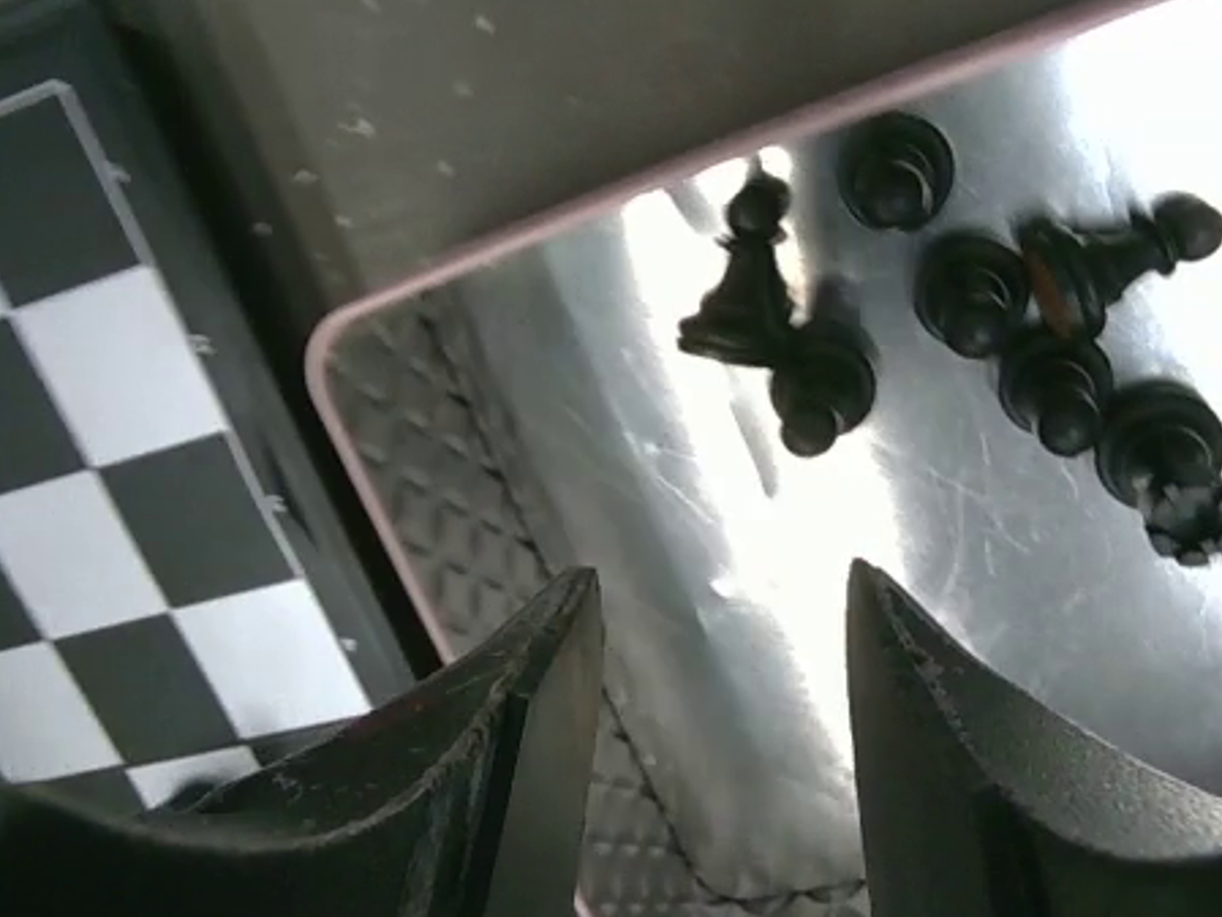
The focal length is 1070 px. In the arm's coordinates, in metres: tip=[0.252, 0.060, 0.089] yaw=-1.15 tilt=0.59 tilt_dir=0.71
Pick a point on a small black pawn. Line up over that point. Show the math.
Small black pawn: at (1081, 268)
Going straight down, the gripper lands at: (794, 430)
Error right in the picture ≈ 0.050 m
Error up in the picture ≈ 0.038 m
Picture right, in the arm's axes = (cos(yaw), sin(yaw)) = (cos(-1.15), sin(-1.15)) = (0.408, -0.913)
Picture up, in the arm's axes = (-sin(yaw), cos(yaw)) = (0.913, 0.408)
Move = error right × picture right + error up × picture up = 0.050 × (0.408, -0.913) + 0.038 × (0.913, 0.408) = (0.055, -0.030) m
New position = tip + move = (0.252, 0.060) + (0.055, -0.030) = (0.307, 0.030) m
Distance to move = √(0.055² + (-0.030)²) = 0.063 m
Lined up to begin with (within 0.02 m)? 0.063 ≥ 0.02, so no
